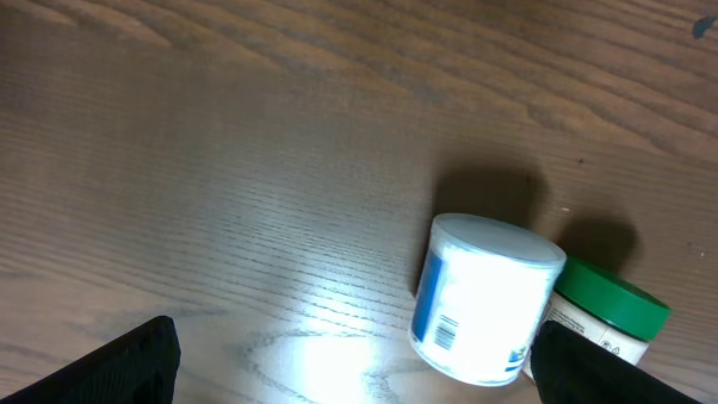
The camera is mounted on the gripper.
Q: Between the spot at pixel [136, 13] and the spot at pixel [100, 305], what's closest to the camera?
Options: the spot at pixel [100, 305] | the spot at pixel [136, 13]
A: the spot at pixel [136, 13]
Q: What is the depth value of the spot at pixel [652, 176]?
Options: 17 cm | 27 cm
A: 27 cm
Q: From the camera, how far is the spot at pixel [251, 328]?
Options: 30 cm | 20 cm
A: 30 cm
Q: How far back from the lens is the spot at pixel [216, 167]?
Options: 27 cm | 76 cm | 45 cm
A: 27 cm
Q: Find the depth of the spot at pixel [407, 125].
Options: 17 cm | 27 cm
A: 27 cm
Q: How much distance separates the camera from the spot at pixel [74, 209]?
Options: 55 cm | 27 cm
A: 27 cm
